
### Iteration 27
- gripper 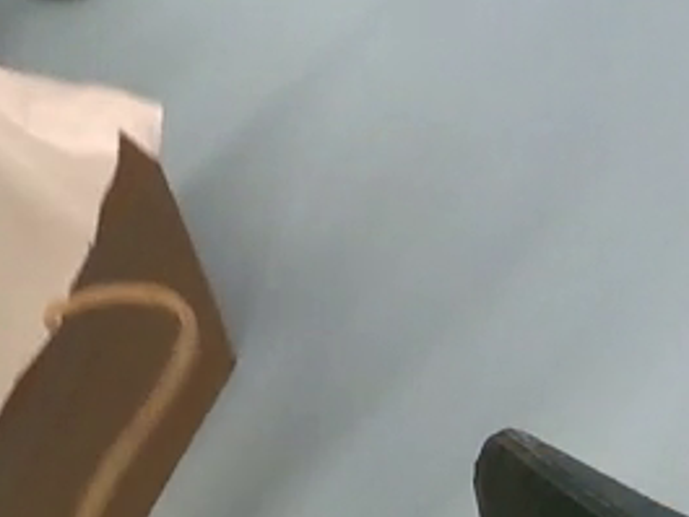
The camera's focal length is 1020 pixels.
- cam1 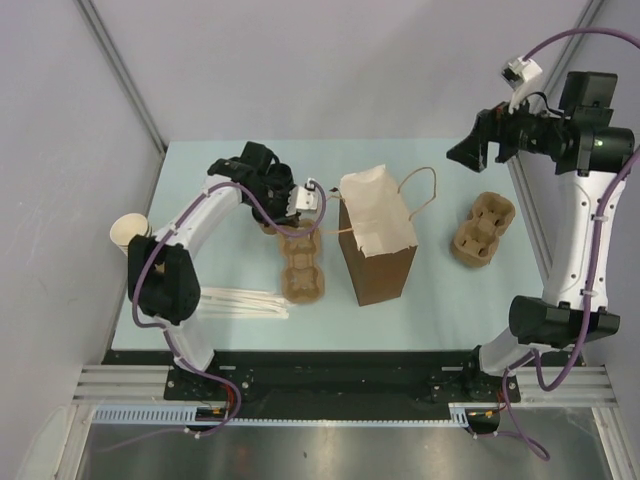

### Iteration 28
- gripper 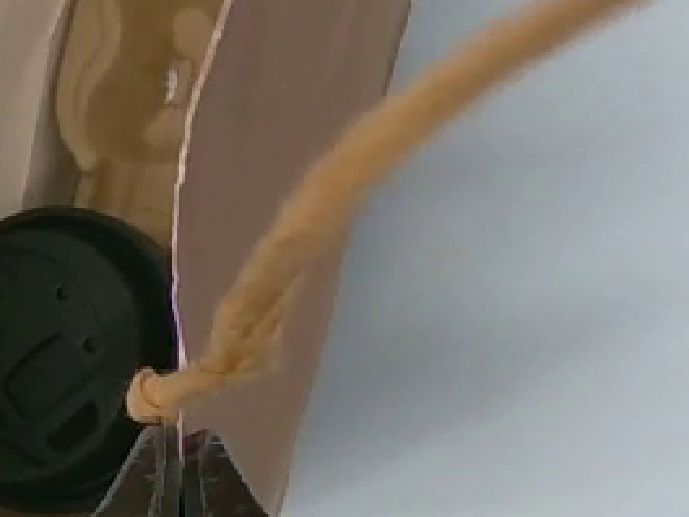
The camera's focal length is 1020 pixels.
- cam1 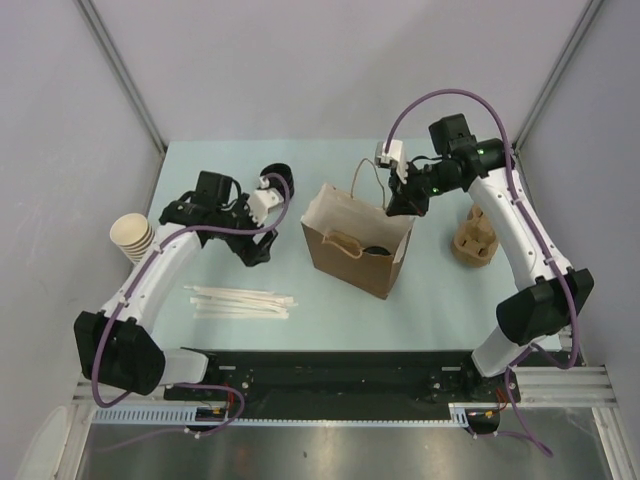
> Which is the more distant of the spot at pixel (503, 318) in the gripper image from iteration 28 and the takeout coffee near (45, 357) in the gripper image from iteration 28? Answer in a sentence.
The spot at pixel (503, 318) in the gripper image from iteration 28, it's more distant.
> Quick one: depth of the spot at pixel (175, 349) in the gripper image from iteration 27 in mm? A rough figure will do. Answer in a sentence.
The camera is 437 millimeters from the spot at pixel (175, 349) in the gripper image from iteration 27.

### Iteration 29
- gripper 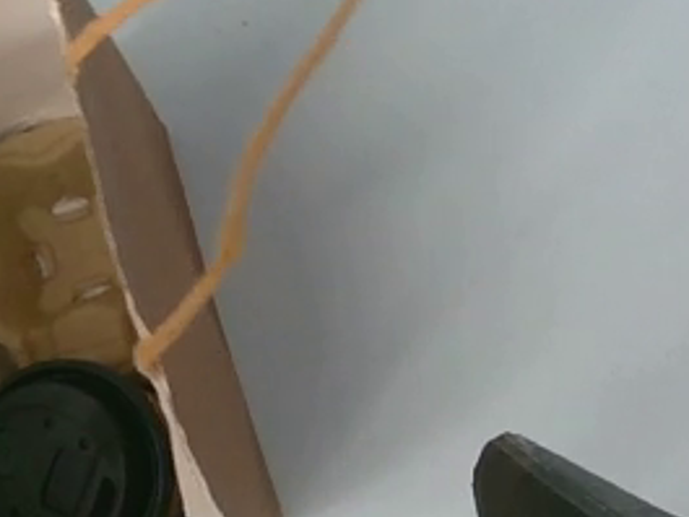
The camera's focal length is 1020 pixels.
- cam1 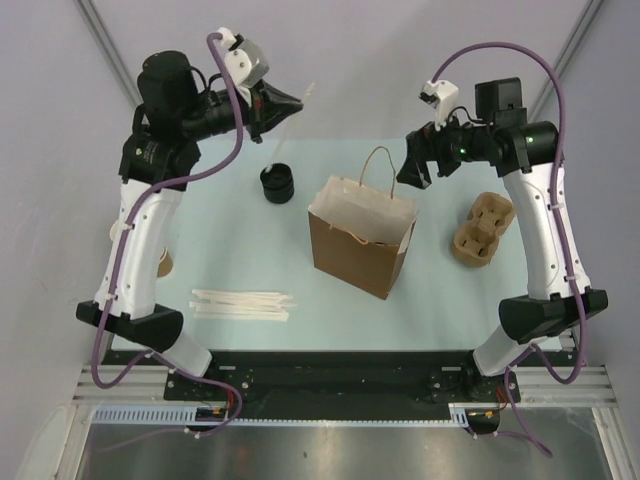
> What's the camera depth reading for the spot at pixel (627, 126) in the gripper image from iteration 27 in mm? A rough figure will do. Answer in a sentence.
Its depth is about 621 millimeters.
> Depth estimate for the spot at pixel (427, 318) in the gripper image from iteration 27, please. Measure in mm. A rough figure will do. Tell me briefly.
580 millimeters from the camera.
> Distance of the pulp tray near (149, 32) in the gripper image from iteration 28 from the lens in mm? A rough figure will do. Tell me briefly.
370 millimeters or so.
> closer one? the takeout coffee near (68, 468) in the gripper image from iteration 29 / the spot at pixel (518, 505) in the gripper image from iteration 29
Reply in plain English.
Should be the spot at pixel (518, 505) in the gripper image from iteration 29.
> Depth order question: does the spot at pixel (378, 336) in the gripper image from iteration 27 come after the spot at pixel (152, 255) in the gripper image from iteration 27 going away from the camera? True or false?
True
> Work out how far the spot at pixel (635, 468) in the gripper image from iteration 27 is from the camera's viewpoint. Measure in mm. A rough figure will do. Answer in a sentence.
Its depth is about 550 millimeters.
